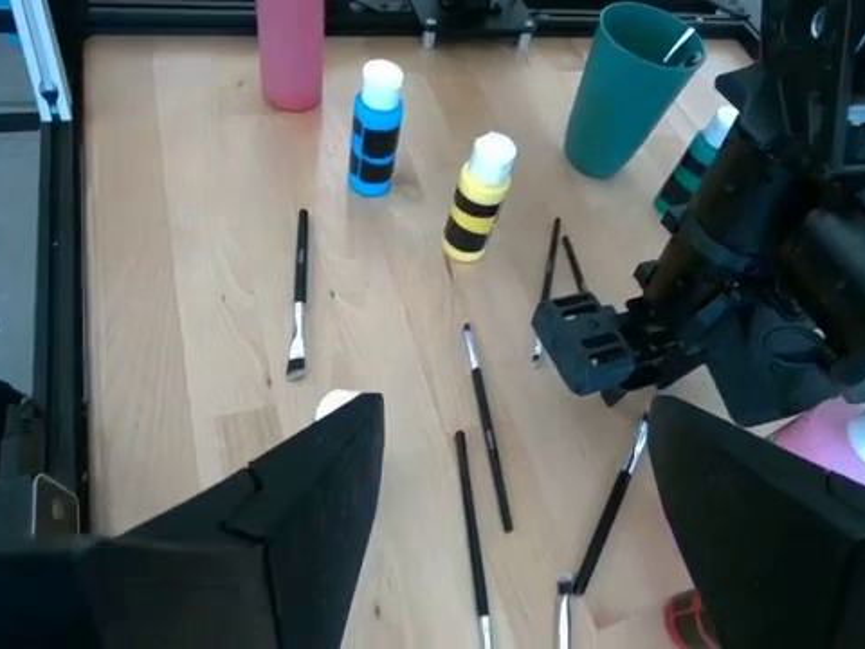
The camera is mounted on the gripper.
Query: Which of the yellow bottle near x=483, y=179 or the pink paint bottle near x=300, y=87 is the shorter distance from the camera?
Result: The yellow bottle.
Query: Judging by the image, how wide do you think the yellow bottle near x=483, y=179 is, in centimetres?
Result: 3.0cm.
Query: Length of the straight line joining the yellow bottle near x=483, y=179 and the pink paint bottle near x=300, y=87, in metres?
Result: 0.202m.
